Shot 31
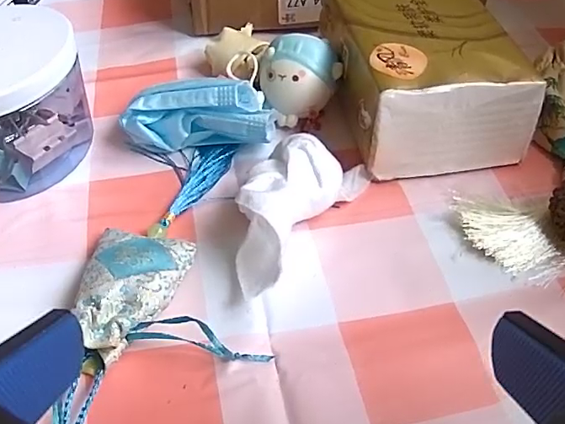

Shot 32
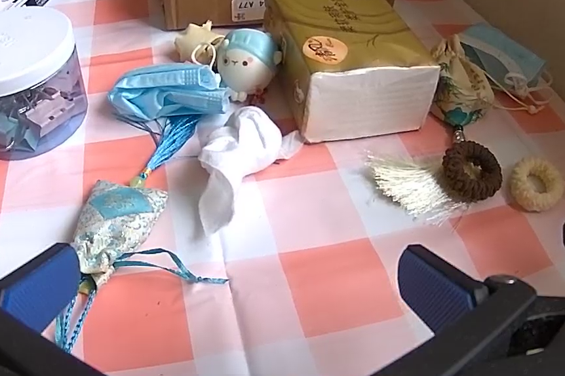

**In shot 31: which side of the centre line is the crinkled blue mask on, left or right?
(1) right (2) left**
(2)

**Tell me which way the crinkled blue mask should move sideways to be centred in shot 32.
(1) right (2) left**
(1)

